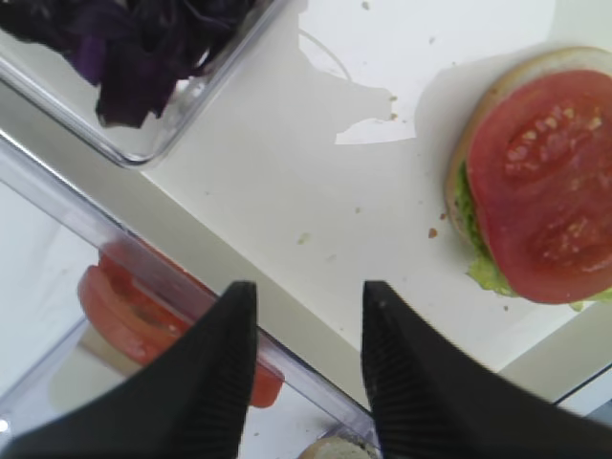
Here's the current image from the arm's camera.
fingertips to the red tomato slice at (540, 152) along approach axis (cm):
5.1
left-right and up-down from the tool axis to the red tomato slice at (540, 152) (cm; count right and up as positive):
[7.8, 2.9]
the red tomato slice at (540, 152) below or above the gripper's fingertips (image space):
above
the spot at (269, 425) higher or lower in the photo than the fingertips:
lower
